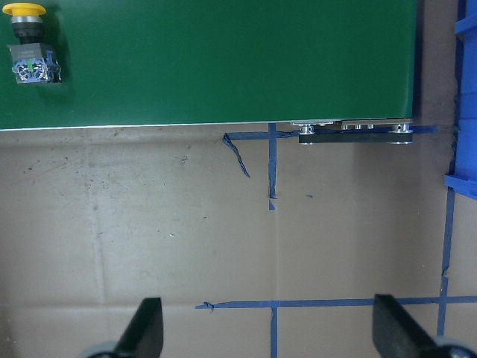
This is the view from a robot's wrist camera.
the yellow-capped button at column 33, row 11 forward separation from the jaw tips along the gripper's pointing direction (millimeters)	223
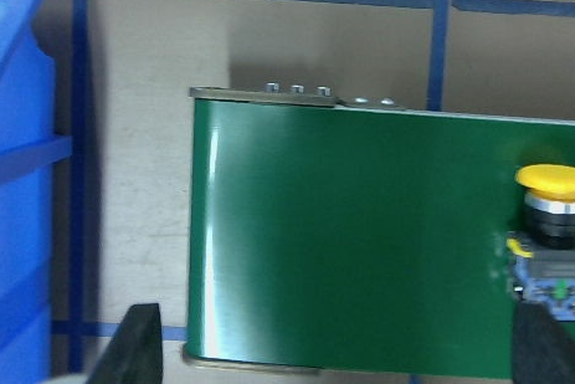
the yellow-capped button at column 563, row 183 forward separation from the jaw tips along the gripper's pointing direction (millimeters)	146
